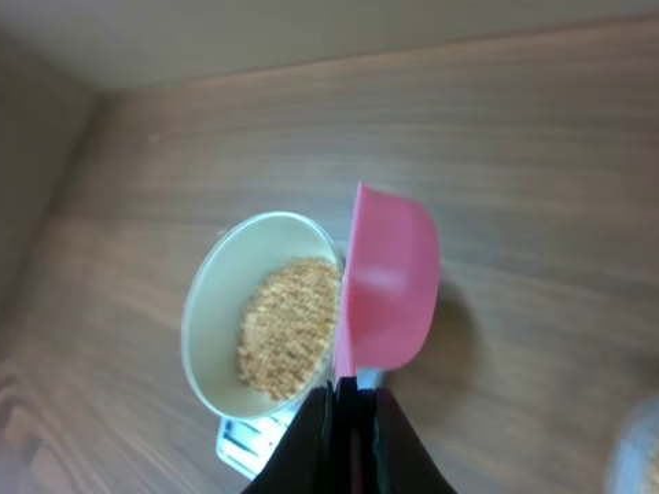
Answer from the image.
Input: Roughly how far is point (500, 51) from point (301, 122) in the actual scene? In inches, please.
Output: I get 9.7 inches.
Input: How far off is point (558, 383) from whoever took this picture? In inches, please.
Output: Looks like 12.1 inches.
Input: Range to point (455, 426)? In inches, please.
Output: About 13.4 inches.
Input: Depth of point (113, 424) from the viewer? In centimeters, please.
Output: It's about 58.7 centimeters away.
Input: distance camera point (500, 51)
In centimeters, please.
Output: 42.1 centimeters, roughly.
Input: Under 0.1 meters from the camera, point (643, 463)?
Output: no
